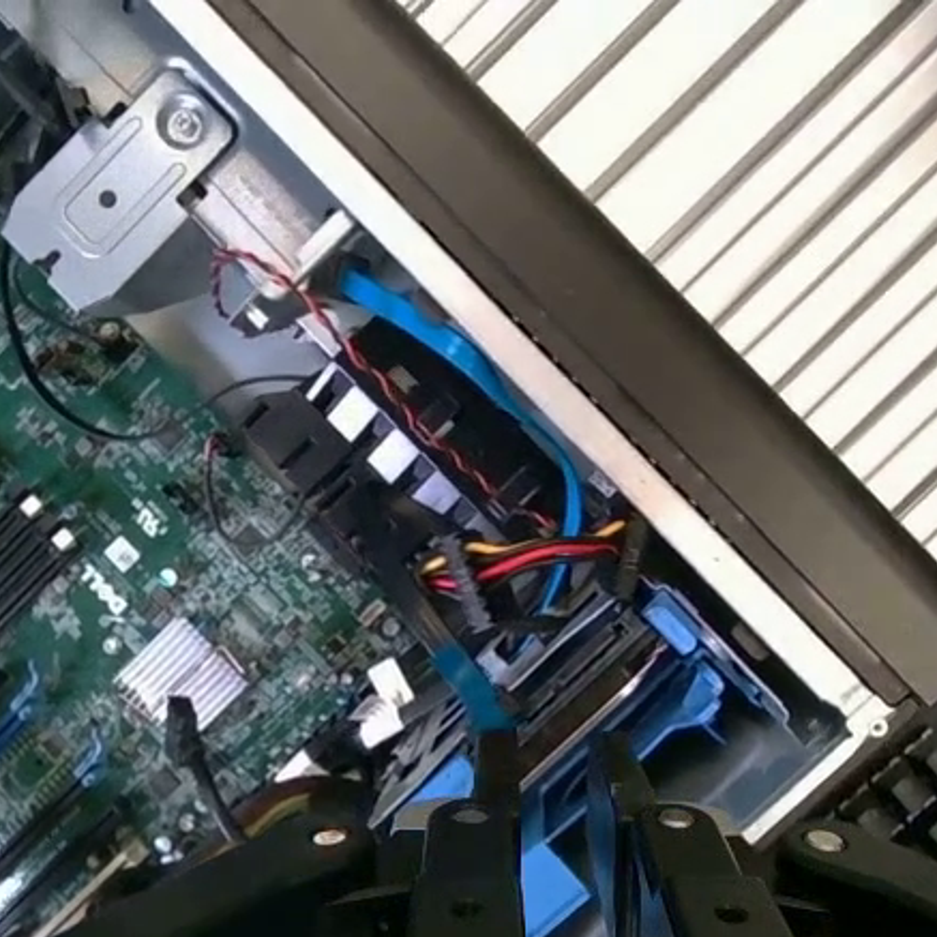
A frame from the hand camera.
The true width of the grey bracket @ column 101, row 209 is 0.05 metres.
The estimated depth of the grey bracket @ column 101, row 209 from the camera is 0.29 metres.
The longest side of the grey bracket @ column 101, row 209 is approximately 0.08 metres.
